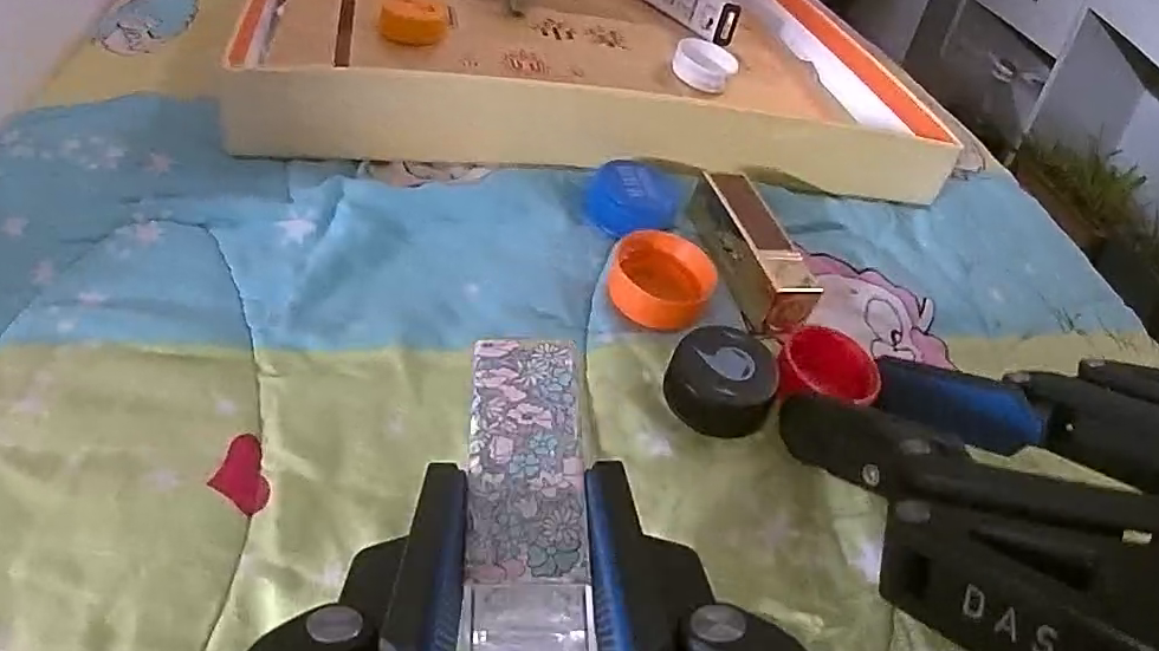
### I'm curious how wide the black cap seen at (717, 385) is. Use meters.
approximately 0.029 m

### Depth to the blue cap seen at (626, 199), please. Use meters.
approximately 0.227 m

